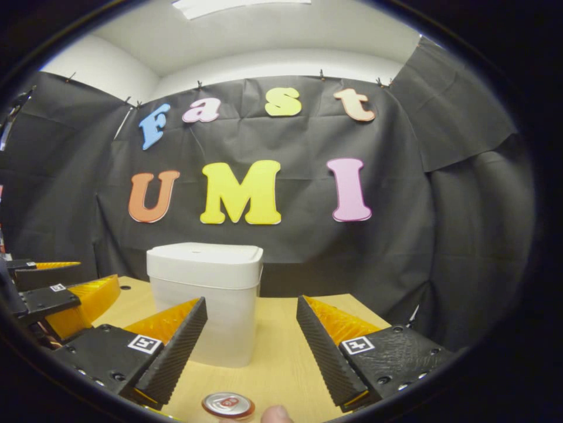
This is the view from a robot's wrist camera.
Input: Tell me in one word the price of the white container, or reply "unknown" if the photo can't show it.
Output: Unknown
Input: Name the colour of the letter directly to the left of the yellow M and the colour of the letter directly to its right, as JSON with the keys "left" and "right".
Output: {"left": "orange", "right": "pink"}
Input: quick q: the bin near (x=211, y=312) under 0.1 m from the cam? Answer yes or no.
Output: No.
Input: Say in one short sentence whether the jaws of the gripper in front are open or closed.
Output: The gripper's jaws are open.
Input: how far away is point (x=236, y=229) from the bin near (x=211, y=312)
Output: 0.52 m.
